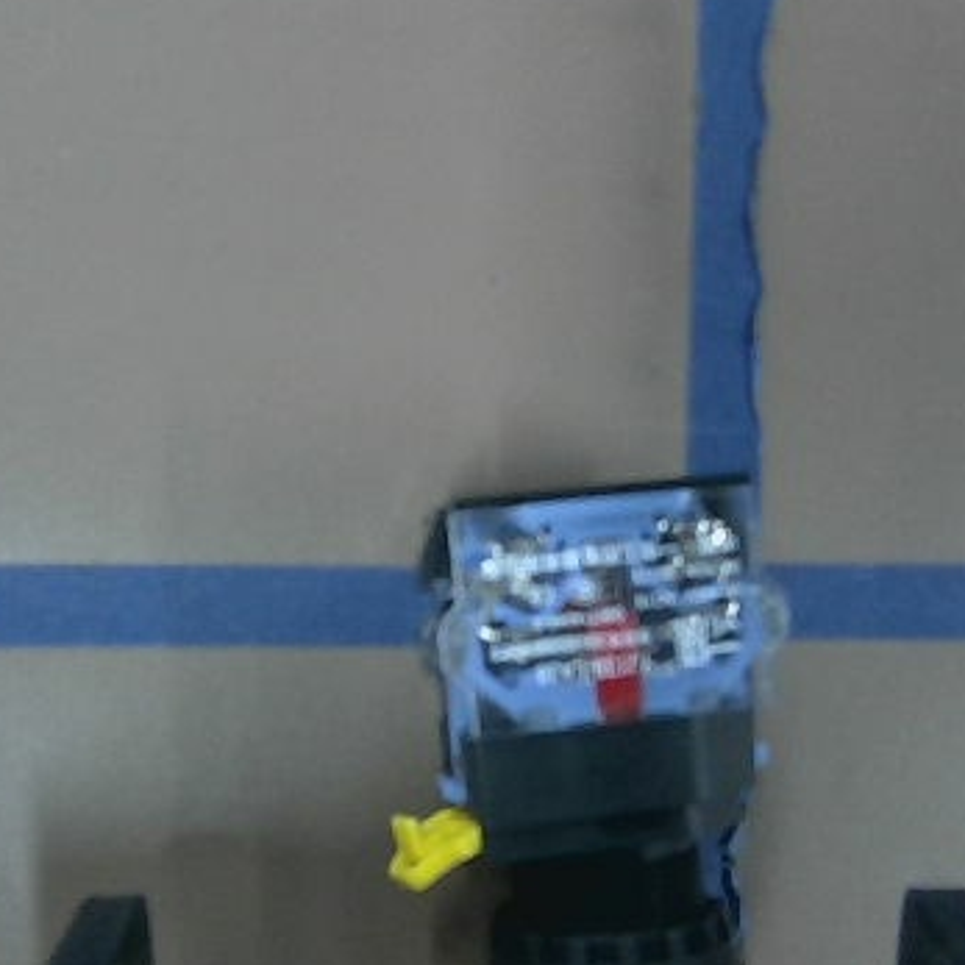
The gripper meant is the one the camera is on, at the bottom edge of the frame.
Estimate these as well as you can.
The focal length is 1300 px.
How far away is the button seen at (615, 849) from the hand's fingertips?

My estimate: 26 mm.

